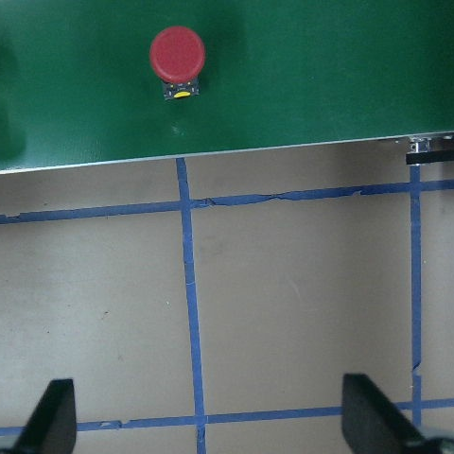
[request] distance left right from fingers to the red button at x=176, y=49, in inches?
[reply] 0.4 inches left
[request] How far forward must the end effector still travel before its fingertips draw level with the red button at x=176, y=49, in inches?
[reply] 7.0 inches
